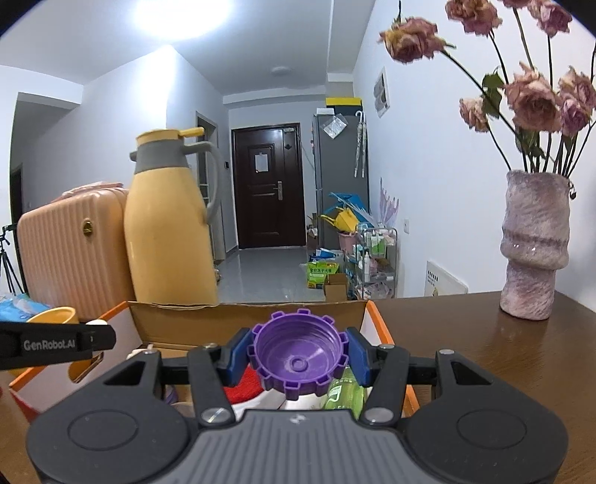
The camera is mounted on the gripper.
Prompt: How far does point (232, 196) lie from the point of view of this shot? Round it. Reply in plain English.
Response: In this image, the depth of point (232, 196) is roughly 449 centimetres.

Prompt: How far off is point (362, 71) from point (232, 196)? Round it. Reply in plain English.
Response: The straight-line distance between point (232, 196) and point (362, 71) is 293 centimetres.

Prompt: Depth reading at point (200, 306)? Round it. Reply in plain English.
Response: Point (200, 306) has a depth from the camera of 33 centimetres.

